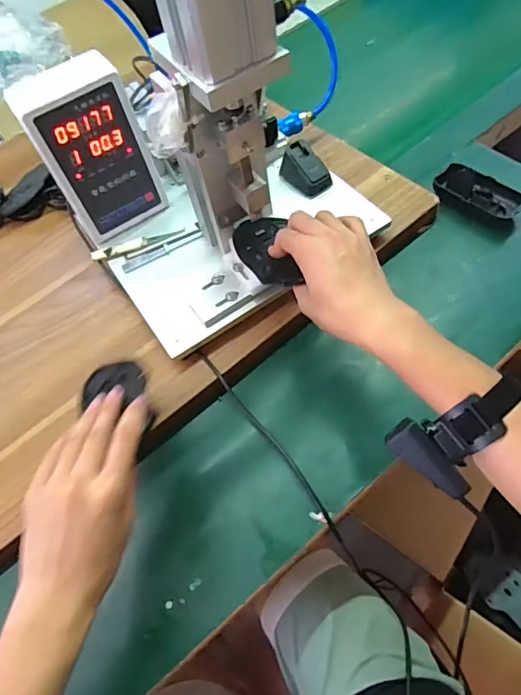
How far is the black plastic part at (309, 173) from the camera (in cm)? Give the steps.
Edge pixels: (287, 146), (327, 190)
Real size ≈ 7.4 cm
Size in pixels = √((327 - 287)² + (190 - 146)²) = 59 px
Focal length ≈ 480 px
Distance from the camera = focal length · real size / size in pixels = 480 · 7.4 / 59 = 60.2 cm
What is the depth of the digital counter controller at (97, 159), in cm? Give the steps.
Edge pixels: (52, 67), (138, 224)
Real size ≈ 20.3 cm
Size in pixels = √((138 - 52)² + (224 - 67)²) = 179 px
Distance from the camera = focal length · real size / size in pixels = 480 · 20.3 / 179 = 54.4 cm
